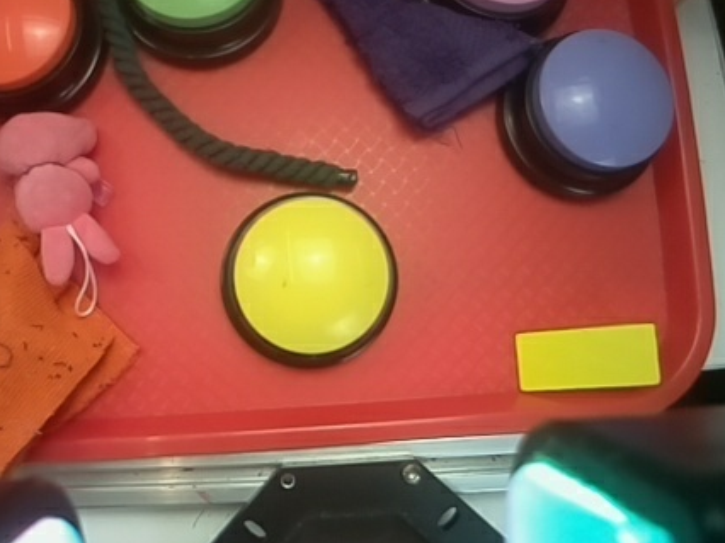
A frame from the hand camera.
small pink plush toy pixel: [55, 193]
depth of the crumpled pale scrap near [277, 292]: No crumpled pale scrap in this image.
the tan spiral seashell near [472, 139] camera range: Not in this picture.
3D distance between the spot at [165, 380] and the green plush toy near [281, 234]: Not in view.
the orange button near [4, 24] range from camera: 25.2cm.
